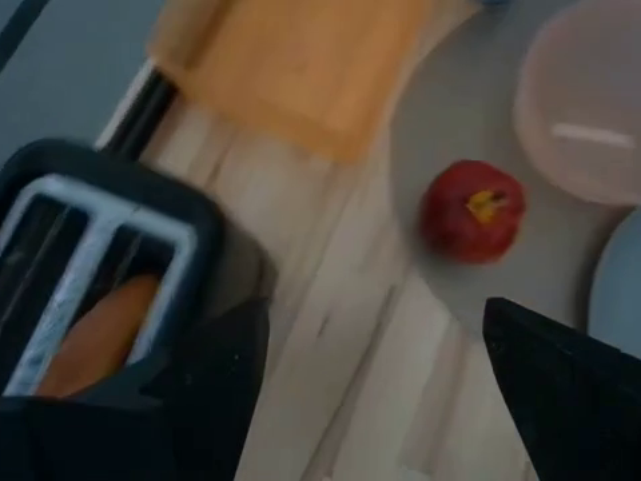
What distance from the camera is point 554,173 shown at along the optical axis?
0.338m

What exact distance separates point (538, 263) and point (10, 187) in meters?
0.360

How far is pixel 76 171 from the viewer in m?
0.207

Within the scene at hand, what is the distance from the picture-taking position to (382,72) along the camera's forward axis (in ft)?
1.299

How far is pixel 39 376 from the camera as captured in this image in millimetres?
191

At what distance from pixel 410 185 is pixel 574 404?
0.312 m

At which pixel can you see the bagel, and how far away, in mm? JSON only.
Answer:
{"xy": [96, 333], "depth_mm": 196}

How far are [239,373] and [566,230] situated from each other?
14.09 inches

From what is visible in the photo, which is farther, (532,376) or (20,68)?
(20,68)

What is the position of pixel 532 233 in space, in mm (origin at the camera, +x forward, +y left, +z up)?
(358, -181, 6)

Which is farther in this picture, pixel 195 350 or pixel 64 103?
pixel 64 103

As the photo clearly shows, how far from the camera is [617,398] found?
60 mm

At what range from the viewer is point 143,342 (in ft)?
0.634

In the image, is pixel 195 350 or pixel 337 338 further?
pixel 337 338

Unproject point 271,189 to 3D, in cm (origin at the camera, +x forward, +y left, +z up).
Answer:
(37.2, 4.1, 4.4)

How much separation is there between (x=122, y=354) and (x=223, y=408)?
0.142 m

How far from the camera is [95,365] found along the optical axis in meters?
0.192

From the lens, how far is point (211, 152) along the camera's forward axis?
0.381 metres
